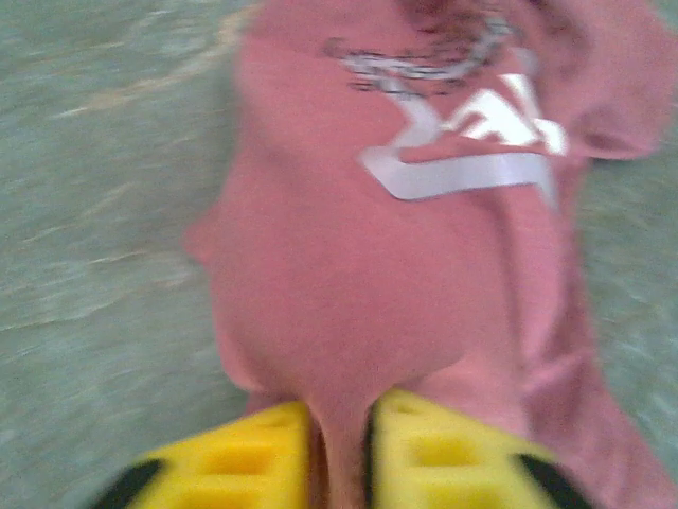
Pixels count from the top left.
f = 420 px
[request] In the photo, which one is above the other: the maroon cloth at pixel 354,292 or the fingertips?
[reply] The maroon cloth at pixel 354,292.
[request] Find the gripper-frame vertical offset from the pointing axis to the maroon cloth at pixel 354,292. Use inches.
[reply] Up 0.2 inches.
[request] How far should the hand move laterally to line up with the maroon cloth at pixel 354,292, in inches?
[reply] Right 0.2 inches.
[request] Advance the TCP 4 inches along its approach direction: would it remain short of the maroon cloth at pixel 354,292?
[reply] No.
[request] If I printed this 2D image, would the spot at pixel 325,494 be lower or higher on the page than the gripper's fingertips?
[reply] Lower.
